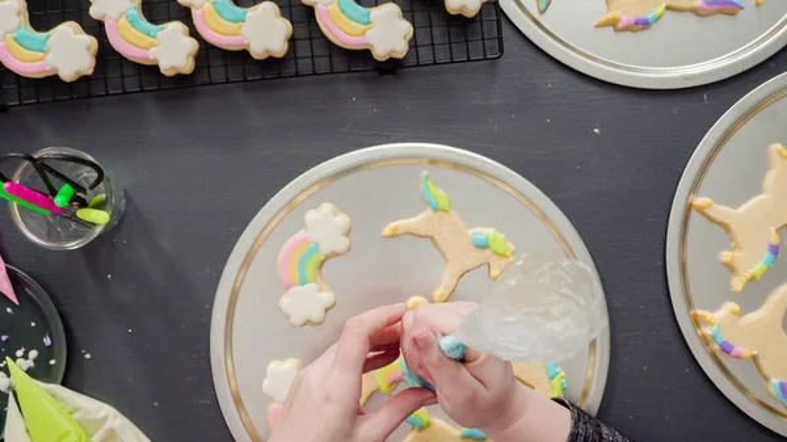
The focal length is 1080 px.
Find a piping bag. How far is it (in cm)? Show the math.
Location: (533, 314)
Edge pixels: (404, 371), (601, 290)
Apparent size = √((601 − 404)² + (371 − 290)²) = 213 px
Physical size ≈ 15.0 cm
Depth = focal length × physical size / apparent size = 1080 × 15.0 / 213 = 76.1 cm
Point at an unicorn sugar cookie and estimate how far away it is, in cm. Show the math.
Location: (753, 223)
Edge pixels: (731, 287), (781, 144)
Apparent size = √((781 − 731)² + (287 − 144)²) = 151 px
Physical size ≈ 14.1 cm
Depth = focal length × physical size / apparent size = 1080 × 14.1 / 151 = 100.8 cm
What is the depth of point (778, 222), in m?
1.00
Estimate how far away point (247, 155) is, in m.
1.01
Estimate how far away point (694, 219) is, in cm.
100.8
